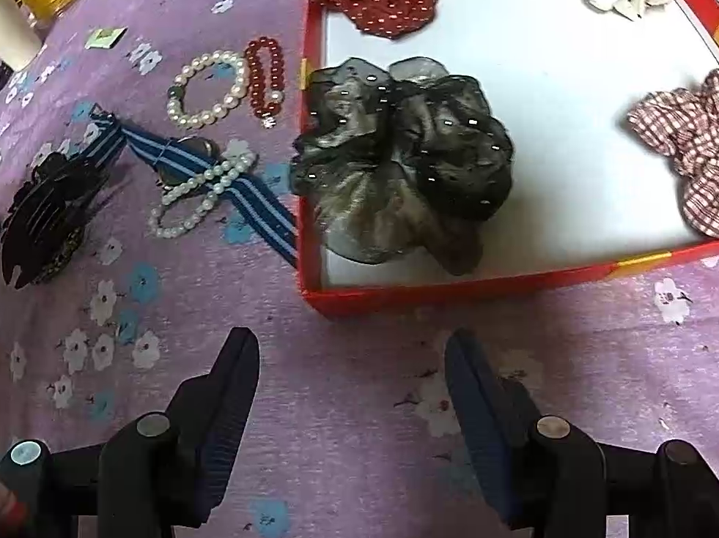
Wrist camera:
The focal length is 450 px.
The real-world width of the black scrunchie seen at (404,155) is close to 0.09 m.
The distance from the red-rimmed white tray seen at (592,208) to the black scrunchie seen at (404,155) is 0.09 m.
The black scrunchie seen at (404,155) lies at roughly 0.18 m from the camera.
Seen from the camera, the red-rimmed white tray seen at (592,208) lies at a depth of 0.19 m.
